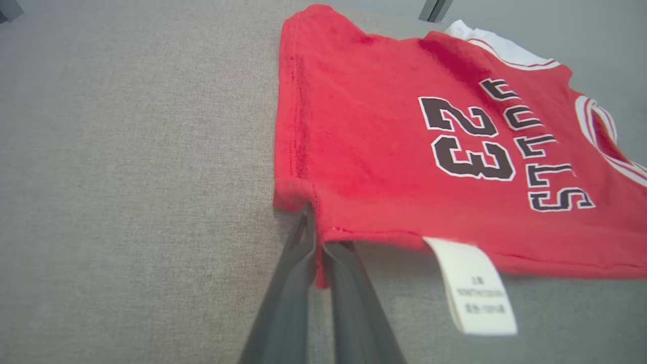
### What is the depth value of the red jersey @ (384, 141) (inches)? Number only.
8.8

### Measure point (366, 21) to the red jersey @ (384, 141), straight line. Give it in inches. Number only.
8.4

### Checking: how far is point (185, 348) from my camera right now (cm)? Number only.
13.9

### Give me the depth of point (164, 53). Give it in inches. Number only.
9.2

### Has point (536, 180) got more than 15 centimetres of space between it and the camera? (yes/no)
Yes

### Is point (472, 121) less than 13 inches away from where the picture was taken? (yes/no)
Yes

